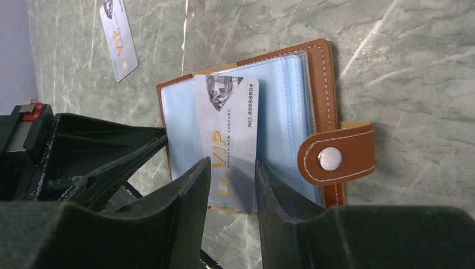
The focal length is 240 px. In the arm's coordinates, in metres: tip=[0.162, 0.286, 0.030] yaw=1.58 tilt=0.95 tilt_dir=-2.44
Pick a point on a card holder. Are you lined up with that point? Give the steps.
Card holder: at (348, 137)
Spot straight below the gripper: (237, 162)
Offset right in the image: about 0.067 m
Offset up in the image: about 0.026 m
Image right, in the arm's axes = (cos(yaw), sin(yaw)) = (cos(1.58), sin(1.58)) = (-0.009, 1.000)
Image up, in the arm's axes = (-sin(yaw), cos(yaw)) = (-1.000, -0.009)
Move = offset right * image right + offset up * image up = 0.067 * (-0.009, 1.000) + 0.026 * (-1.000, -0.009) = (-0.027, 0.067) m
Goal = tip + move = (0.162, 0.286) + (-0.027, 0.067) = (0.135, 0.353) m
Distance to move = sqrt((-0.027)^2 + 0.067^2) = 0.072 m
Lined up (within 0.02 m)? 0.072 >= 0.02, so no
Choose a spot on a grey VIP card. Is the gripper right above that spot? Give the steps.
Grey VIP card: at (226, 96)
Spot straight below the gripper: (237, 162)
Offset right in the image: about -0.007 m
Offset up in the image: about 0.041 m
Image right, in the arm's axes = (cos(yaw), sin(yaw)) = (cos(1.58), sin(1.58)) = (-0.009, 1.000)
Image up, in the arm's axes = (-sin(yaw), cos(yaw)) = (-1.000, -0.009)
Move = offset right * image right + offset up * image up = -0.007 * (-0.009, 1.000) + 0.041 * (-1.000, -0.009) = (-0.041, -0.007) m
Goal = tip + move = (0.162, 0.286) + (-0.041, -0.007) = (0.121, 0.279) m
Distance to move = sqrt((-0.041)^2 + (-0.007)^2) = 0.042 m
Lined up (within 0.02 m)? 0.042 >= 0.02, so no
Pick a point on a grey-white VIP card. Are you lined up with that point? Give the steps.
Grey-white VIP card: at (112, 13)
Spot straight below the gripper: (237, 162)
Offset right in the image: about -0.186 m
Offset up in the image: about 0.123 m
Image right, in the arm's axes = (cos(yaw), sin(yaw)) = (cos(1.58), sin(1.58)) = (-0.009, 1.000)
Image up, in the arm's axes = (-sin(yaw), cos(yaw)) = (-1.000, -0.009)
Move = offset right * image right + offset up * image up = -0.186 * (-0.009, 1.000) + 0.123 * (-1.000, -0.009) = (-0.121, -0.187) m
Goal = tip + move = (0.162, 0.286) + (-0.121, -0.187) = (0.041, 0.099) m
Distance to move = sqrt((-0.121)^2 + (-0.187)^2) = 0.223 m
Lined up (within 0.02 m)? 0.223 >= 0.02, so no
